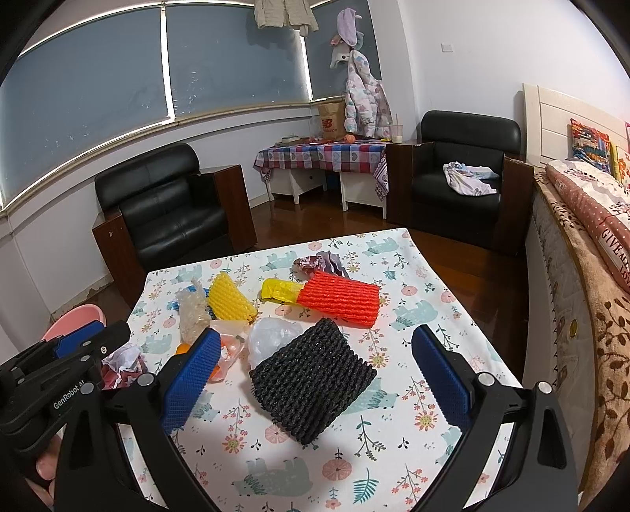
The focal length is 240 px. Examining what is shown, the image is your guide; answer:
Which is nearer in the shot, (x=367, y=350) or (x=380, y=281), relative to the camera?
(x=367, y=350)

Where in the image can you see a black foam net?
[313,378]

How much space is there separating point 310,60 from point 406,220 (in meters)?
2.148

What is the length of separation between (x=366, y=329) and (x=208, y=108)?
2.117 m

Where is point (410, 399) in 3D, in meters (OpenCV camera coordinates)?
(0.086, 0.128, 0.184)

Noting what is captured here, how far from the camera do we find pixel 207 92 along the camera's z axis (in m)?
1.521

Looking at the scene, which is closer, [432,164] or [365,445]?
[365,445]

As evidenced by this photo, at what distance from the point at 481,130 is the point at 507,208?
28.12 inches

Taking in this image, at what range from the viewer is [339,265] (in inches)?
13.18

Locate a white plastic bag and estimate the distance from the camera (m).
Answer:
[274, 339], 0.212 m

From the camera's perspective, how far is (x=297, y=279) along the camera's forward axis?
0.369m

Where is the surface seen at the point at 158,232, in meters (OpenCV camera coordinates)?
(-0.837, -0.147, 1.091)

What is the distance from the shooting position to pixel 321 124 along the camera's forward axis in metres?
1.881

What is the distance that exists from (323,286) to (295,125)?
2.531 metres

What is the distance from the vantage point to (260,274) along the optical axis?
0.391 m

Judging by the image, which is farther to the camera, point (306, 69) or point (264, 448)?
point (306, 69)

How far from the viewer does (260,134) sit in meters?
2.064

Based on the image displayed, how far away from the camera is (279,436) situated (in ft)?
0.553

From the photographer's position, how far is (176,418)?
62 mm
